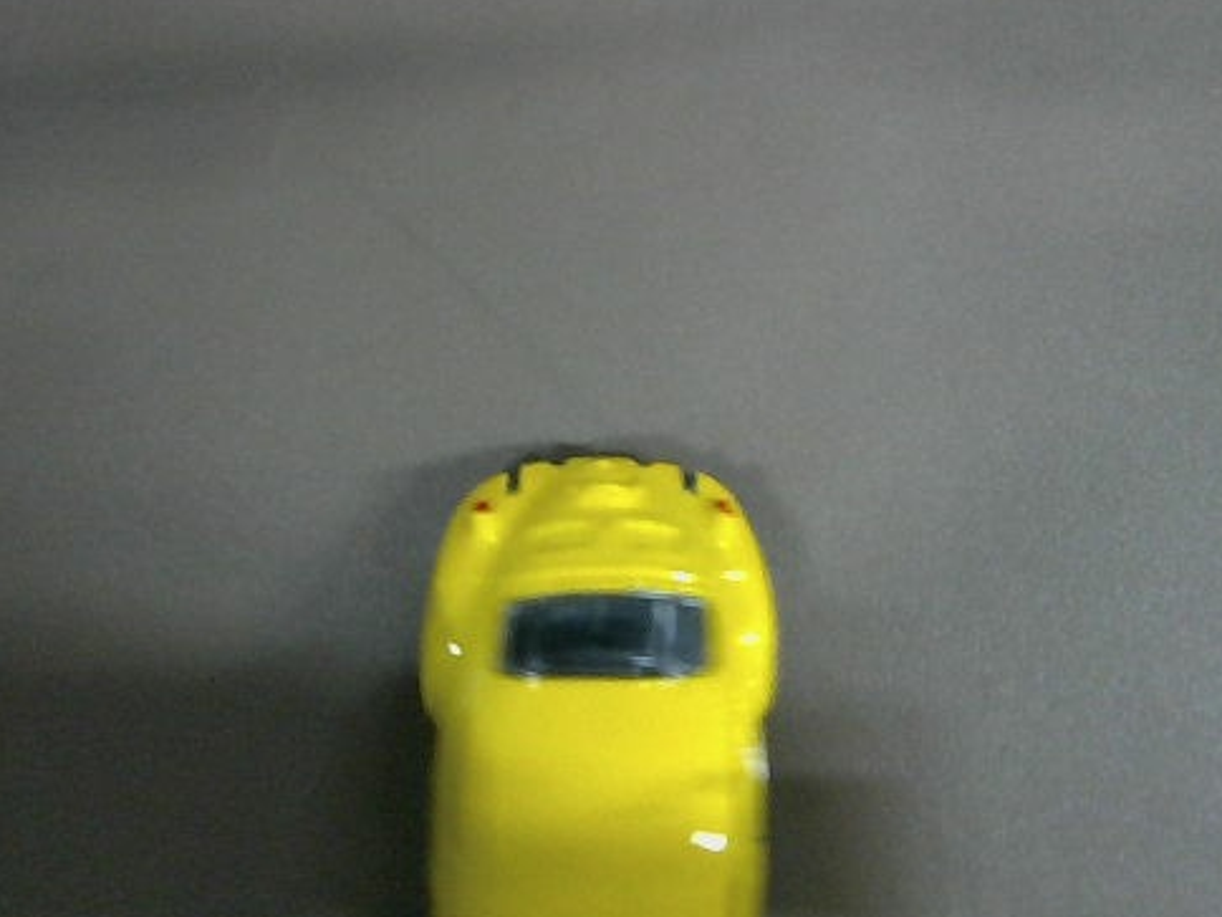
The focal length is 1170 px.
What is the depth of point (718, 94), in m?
0.18
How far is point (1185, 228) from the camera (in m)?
0.18
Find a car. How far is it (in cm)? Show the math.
Position in the image: (602, 630)
Endpoints: (422, 693), (773, 693)
Size in pixels = 773 − 422 = 351 px
True size ≈ 4.4 cm
Depth = focal length × true size / size in pixels = 1170 × 4.4 / 351 = 14.7 cm
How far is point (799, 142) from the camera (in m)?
0.18
